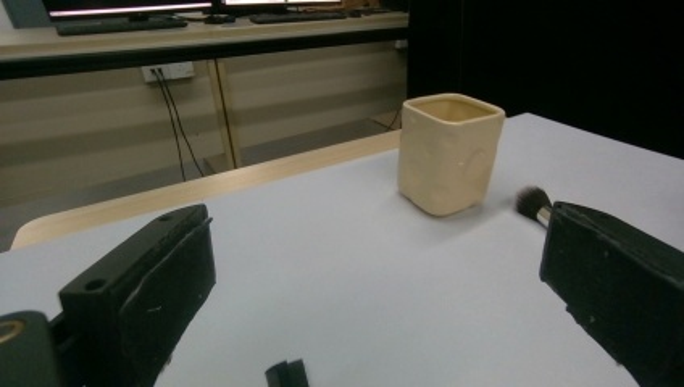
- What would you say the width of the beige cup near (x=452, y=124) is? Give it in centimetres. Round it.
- 10 centimeters
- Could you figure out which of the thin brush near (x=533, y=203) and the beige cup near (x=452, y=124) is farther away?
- the thin brush
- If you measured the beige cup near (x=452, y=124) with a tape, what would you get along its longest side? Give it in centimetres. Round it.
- 14 centimeters
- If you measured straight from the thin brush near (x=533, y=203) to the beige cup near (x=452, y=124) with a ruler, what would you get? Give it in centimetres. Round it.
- 13 centimeters
